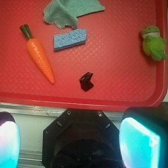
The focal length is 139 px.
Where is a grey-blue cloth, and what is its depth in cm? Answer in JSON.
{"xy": [72, 4], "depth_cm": 29.3}
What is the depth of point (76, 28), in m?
0.28
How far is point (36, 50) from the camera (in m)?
0.27
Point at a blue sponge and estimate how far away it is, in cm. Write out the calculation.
Position in the image: (69, 39)
Edge pixels: (53, 43), (86, 34)
Size in the image = √((86 − 53)² + (43 − 34)²) = 34 px
Real size ≈ 6.6 cm
Depth = focal length × real size ÷ size in the image = 139 × 6.6 ÷ 34 = 27.0 cm
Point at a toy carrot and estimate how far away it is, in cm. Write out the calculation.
Position in the image: (39, 55)
Edge pixels: (23, 25), (52, 83)
Size in the image = √((52 − 23)² + (83 − 25)²) = 65 px
Real size ≈ 13.2 cm
Depth = focal length × real size ÷ size in the image = 139 × 13.2 ÷ 65 = 28.2 cm
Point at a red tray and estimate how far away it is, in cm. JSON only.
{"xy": [0, 92], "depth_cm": 28.2}
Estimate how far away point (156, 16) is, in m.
0.29
